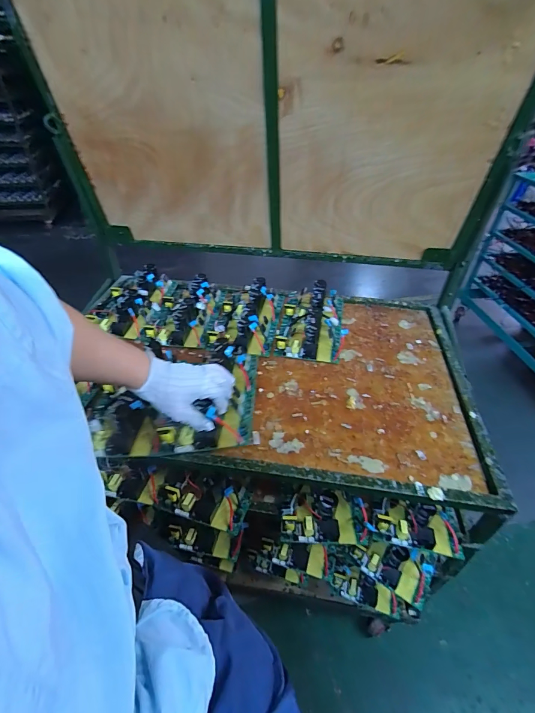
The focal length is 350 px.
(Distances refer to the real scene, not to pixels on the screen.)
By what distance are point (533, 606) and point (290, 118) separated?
4.156 feet

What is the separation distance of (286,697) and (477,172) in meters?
0.82

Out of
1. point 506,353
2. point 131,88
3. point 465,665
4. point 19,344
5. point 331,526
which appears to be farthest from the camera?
point 506,353

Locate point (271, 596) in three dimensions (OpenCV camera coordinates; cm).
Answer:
(1.1, 60.2, 87.9)

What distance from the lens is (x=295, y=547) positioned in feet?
2.17

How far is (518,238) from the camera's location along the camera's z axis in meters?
1.57

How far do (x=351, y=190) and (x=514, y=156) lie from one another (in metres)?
0.28

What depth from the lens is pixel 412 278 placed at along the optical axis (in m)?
2.16

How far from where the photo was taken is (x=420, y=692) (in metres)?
0.79

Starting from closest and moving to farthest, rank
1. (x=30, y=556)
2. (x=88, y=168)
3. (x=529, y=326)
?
(x=30, y=556) → (x=88, y=168) → (x=529, y=326)

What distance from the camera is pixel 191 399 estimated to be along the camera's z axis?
19.73 inches

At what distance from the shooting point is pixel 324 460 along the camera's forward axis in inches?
21.82

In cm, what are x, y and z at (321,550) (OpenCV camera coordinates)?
(10.2, 37.1, 66.9)

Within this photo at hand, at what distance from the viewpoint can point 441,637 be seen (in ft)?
2.84

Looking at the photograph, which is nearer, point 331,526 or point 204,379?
point 204,379

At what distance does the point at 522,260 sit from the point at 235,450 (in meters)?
1.66

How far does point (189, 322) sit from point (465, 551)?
67.7cm

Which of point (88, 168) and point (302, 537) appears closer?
point (302, 537)

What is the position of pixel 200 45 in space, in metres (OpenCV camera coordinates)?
(-0.108, -0.496, 0.559)

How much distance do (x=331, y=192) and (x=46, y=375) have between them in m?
0.67

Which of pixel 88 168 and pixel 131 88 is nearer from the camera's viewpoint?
pixel 131 88

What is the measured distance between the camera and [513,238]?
158.6 cm

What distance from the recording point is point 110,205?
0.82 metres
